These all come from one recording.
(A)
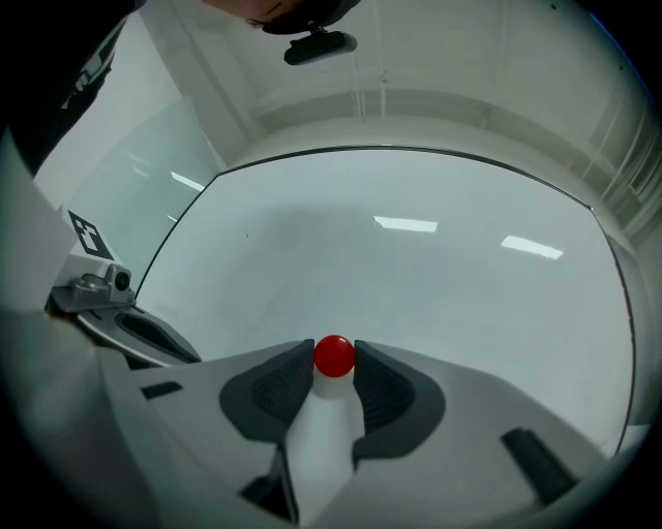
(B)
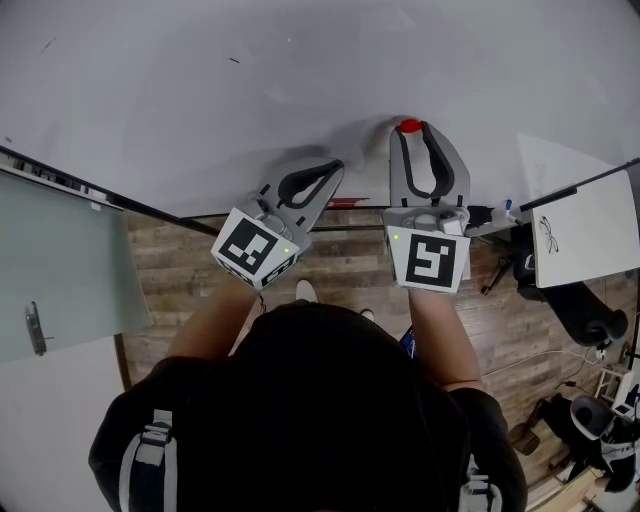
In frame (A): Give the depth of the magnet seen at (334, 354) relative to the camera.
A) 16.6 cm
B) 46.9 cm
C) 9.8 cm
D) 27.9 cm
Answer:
C)
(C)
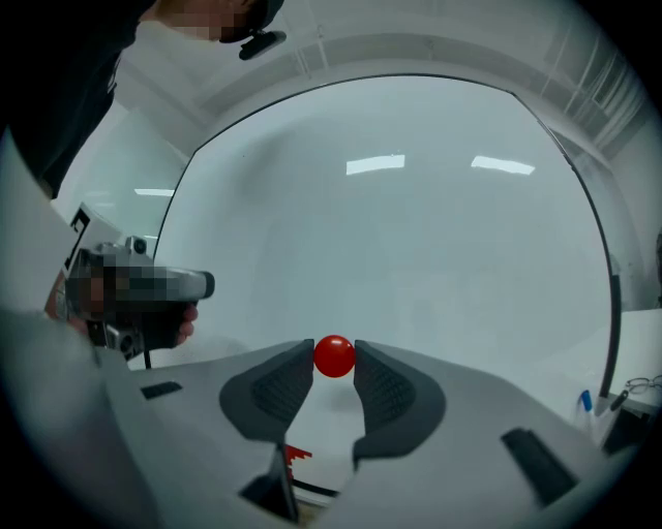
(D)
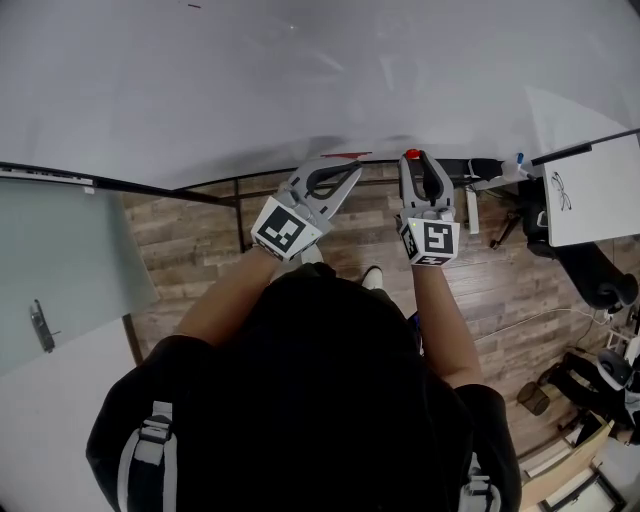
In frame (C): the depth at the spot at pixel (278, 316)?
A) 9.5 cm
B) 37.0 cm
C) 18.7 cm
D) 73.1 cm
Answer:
C)
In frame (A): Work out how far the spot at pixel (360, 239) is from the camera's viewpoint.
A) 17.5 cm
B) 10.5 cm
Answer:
A)
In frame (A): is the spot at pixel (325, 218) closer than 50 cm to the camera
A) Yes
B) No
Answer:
A)
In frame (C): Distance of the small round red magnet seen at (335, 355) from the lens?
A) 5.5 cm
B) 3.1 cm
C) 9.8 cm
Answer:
C)
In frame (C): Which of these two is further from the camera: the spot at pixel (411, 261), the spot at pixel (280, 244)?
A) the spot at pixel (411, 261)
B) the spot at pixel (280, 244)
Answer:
B)
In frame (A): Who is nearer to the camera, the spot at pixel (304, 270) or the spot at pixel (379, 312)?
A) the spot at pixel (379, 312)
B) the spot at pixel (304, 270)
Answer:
A)
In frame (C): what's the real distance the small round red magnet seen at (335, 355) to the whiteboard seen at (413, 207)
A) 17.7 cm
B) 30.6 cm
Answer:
A)
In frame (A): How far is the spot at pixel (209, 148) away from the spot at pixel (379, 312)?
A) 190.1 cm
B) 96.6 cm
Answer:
A)
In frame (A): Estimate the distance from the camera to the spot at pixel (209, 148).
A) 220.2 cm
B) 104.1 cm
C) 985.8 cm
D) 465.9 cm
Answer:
B)
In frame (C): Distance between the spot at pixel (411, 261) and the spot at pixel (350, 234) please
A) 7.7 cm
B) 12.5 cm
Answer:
A)
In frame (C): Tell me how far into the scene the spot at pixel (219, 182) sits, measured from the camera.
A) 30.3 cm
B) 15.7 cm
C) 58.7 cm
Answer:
A)
